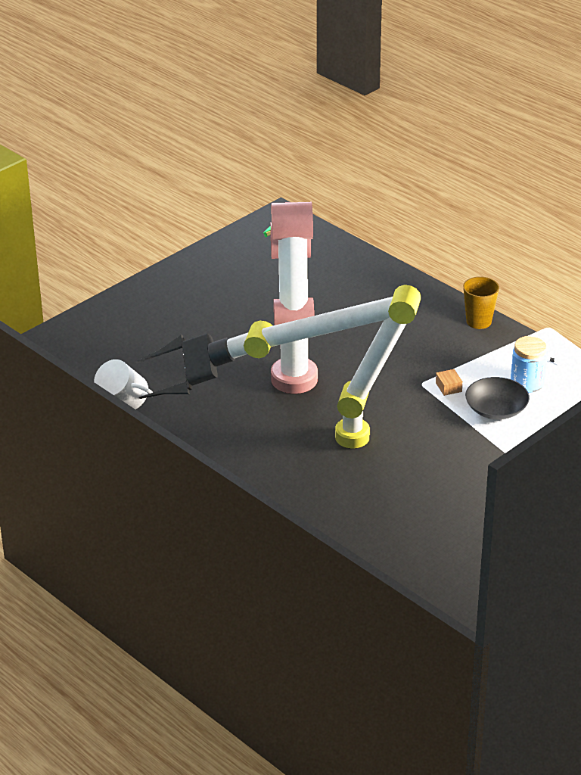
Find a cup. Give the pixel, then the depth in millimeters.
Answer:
(480, 301), 4517 millimeters

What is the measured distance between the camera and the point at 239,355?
13.787 feet

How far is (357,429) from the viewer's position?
420.4cm

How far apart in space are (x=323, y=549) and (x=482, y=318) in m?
0.99

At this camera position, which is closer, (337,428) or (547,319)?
(337,428)

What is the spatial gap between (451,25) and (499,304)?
74.27 inches

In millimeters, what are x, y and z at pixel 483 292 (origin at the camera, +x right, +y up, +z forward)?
(469, 230, 4591)

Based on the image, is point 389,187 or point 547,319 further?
point 389,187

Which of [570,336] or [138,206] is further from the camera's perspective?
[138,206]

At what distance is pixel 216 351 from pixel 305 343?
0.780ft

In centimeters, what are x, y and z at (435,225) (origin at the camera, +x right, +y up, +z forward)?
(47.2, 52.6, 617.0)

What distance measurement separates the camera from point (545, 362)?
4.33 metres

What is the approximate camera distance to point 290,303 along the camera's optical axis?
4263 millimetres

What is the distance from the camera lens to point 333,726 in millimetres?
4072

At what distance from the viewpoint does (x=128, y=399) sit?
14.025 ft

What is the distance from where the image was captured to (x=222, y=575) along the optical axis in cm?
413.4

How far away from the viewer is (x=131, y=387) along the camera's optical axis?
4260 mm

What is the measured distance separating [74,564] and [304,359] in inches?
31.52

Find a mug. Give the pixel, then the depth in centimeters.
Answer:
[122, 382], 424.6 centimeters
